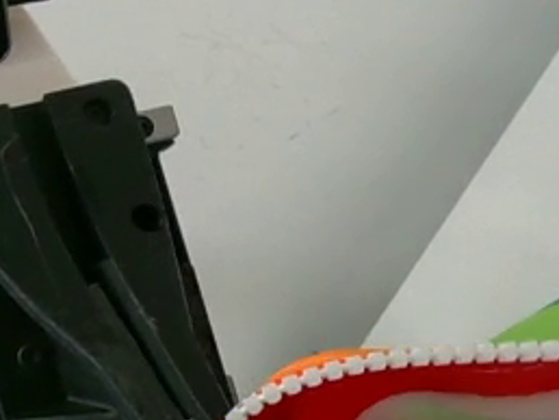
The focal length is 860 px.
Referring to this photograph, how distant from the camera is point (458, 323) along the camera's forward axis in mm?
577

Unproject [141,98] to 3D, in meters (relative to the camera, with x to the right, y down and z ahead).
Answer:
(-0.113, -0.088, 0.697)

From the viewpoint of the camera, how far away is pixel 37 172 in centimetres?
19.3

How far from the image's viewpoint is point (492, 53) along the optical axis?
0.708m

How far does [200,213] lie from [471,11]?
270 mm

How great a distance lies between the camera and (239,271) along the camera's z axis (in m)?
0.757

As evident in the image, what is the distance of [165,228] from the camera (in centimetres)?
18.7

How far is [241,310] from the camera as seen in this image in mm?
772

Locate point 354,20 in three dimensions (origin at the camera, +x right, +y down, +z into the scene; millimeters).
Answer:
(55, -145, 691)

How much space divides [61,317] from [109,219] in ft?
0.080

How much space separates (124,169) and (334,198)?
553 mm

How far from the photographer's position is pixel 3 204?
0.183 meters

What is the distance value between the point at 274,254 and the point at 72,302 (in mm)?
580

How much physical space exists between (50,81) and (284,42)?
18.98 inches

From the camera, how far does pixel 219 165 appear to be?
722 millimetres

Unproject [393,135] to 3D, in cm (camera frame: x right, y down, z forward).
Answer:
(9.1, -5.9, 72.5)

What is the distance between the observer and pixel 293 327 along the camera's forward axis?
2.561ft
